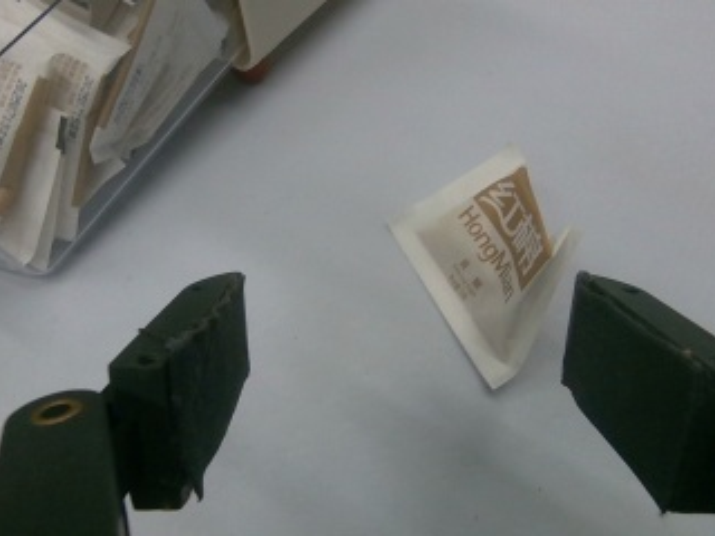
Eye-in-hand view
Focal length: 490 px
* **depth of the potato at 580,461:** not in view
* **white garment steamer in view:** 0
